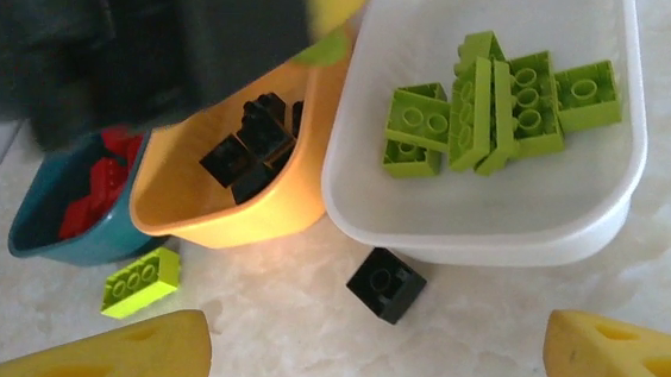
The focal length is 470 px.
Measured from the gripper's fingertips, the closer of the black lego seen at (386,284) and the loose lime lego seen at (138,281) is the black lego.
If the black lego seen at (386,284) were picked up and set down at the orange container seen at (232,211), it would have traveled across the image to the left.
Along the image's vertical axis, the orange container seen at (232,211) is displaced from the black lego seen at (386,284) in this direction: up.
